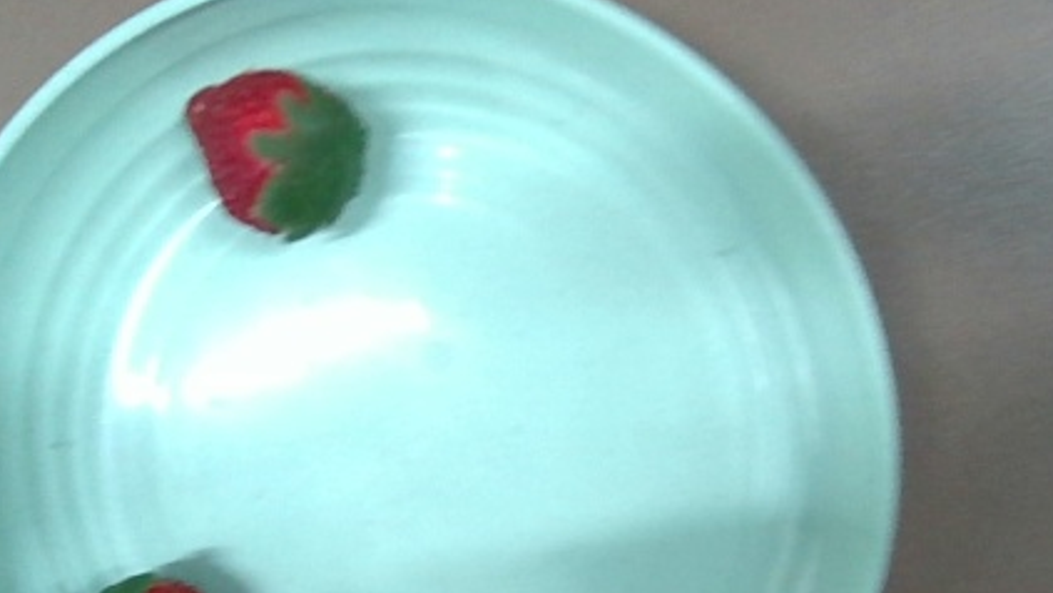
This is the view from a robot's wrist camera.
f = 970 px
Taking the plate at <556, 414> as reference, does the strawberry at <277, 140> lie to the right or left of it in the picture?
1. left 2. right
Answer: 1
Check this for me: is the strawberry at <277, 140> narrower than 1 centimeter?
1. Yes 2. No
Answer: 2
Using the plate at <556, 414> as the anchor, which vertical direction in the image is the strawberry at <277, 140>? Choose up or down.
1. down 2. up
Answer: 2
